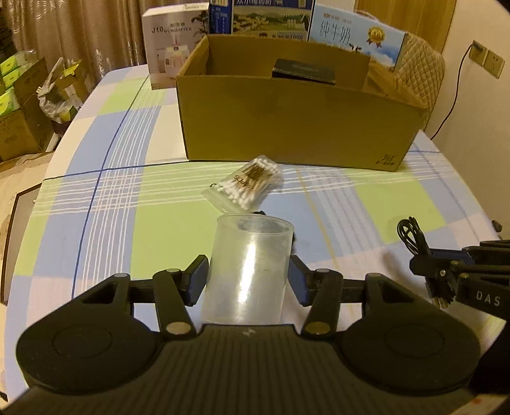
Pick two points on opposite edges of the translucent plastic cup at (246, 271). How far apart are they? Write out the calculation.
Actual size ~ 4.7 cm
Edges: (210, 265), (286, 278)
Apparent size = sqrt((286 - 210)**2 + (278 - 265)**2) = 77 px
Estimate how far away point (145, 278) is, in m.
0.217
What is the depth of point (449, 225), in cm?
27.7
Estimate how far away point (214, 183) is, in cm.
30.4
